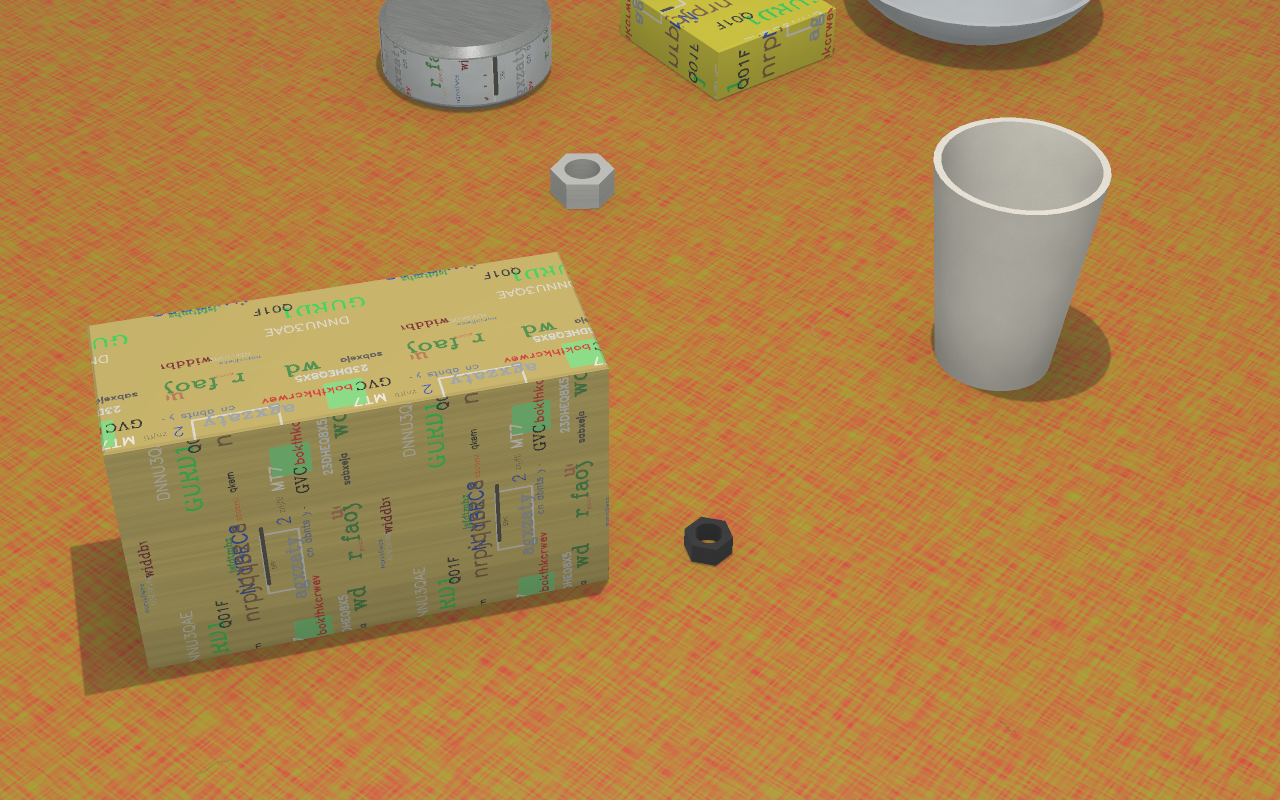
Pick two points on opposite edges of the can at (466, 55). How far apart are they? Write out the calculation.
Actual size ~ 8.3 cm
Opposite edges: (381, 55), (551, 55)
Apparent size = 551 - 381 = 170 px
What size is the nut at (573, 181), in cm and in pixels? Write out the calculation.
Actual size ~ 2.9 cm
Opposite edges: (550, 181), (614, 181)
Apparent size = 614 - 550 = 64 px
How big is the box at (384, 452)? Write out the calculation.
Actual size ~ 16.6 cm
Opposite edges: (112, 498), (608, 415)
Apparent size = sqrt((608 - 112)**2 + (498 - 415)**2) = 503 px
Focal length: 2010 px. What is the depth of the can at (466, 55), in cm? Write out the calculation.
Distance from the camera = focal length * actual size / apparent size = 2010 * 8.3 / 170 = 98.1 cm
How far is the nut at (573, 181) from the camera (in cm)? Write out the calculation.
Distance from the camera = focal length * actual size / apparent size = 2010 * 2.9 / 64 = 91.1 cm
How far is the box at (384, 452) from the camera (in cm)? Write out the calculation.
Distance from the camera = focal length * actual size / apparent size = 2010 * 16.6 / 503 = 66.3 cm
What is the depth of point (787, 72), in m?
1.015
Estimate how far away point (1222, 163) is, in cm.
95.7
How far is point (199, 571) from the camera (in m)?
0.681
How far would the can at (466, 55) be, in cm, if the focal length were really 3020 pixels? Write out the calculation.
Distance from the camera = focal length * actual size / apparent size = 3020 * 8.3 / 170 = 147.4 cm
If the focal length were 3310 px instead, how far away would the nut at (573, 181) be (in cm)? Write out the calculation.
Distance from the camera = focal length * actual size / apparent size = 3310 * 2.9 / 64 = 150.0 cm
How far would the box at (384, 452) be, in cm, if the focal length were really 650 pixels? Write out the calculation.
Distance from the camera = focal length * actual size / apparent size = 650 * 16.6 / 503 = 21.5 cm
